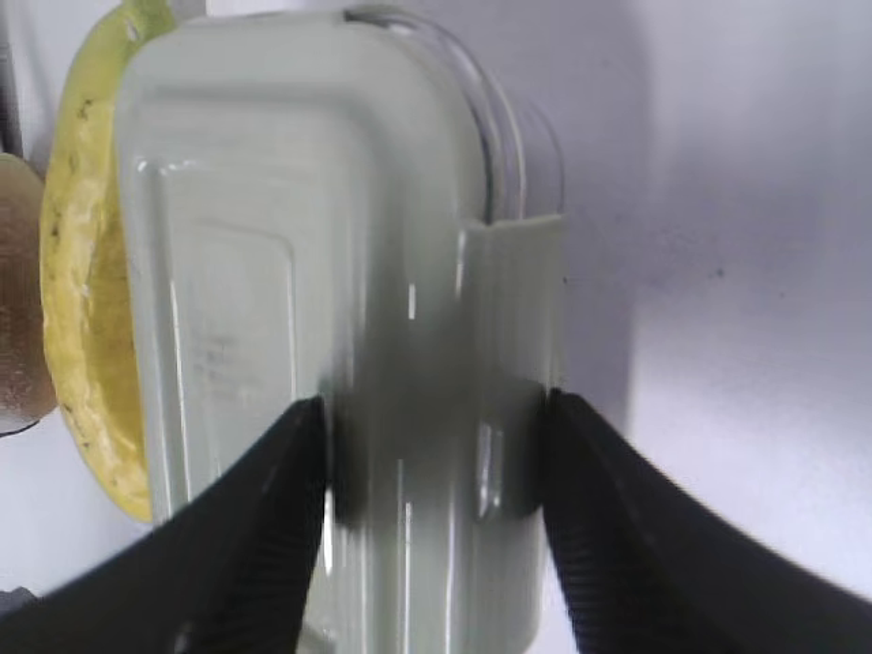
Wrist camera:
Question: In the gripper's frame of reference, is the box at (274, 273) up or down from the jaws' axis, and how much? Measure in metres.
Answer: up: 0.030 m

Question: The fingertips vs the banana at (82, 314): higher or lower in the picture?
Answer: lower

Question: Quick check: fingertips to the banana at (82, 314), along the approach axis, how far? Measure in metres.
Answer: roughly 0.112 m

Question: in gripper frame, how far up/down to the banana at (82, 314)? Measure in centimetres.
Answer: down: 2.6 cm

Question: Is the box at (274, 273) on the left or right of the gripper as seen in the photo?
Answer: left

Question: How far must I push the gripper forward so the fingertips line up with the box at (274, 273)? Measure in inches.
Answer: roughly 0.3 in

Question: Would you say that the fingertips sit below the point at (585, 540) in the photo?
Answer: no

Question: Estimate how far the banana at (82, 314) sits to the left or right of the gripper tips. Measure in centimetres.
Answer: left: 11.8 cm

